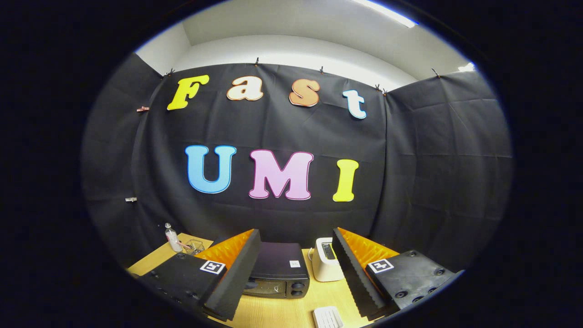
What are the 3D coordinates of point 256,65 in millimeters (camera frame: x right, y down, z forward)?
(-305, -919, 841)

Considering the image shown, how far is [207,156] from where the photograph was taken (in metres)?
0.787

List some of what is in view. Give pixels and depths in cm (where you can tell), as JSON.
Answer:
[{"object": "small wire basket", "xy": [195, 247]}, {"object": "white pop-up toaster", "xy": [326, 265], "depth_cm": 42.0}, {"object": "toaster oven", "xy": [280, 269], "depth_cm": 35.2}, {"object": "small clear bottle", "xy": [172, 238]}, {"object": "wooden table", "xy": [273, 312]}]

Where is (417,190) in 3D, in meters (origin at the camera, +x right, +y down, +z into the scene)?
(0.800, 0.154, 0.727)

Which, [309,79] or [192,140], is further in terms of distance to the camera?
[309,79]

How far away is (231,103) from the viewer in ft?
2.673

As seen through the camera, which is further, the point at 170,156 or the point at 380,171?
the point at 380,171

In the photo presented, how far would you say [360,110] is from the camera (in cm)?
95.8

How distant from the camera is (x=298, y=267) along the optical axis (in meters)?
0.363

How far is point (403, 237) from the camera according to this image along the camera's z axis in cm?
72.8

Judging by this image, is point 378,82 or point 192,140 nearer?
point 192,140

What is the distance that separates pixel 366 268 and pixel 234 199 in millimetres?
859

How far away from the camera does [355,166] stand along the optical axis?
37.07 inches

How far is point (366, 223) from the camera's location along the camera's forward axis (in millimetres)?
963

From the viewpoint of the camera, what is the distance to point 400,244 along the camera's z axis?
0.729 m

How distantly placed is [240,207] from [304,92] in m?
0.954

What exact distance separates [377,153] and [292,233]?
0.873m

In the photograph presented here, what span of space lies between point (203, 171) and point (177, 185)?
231 millimetres
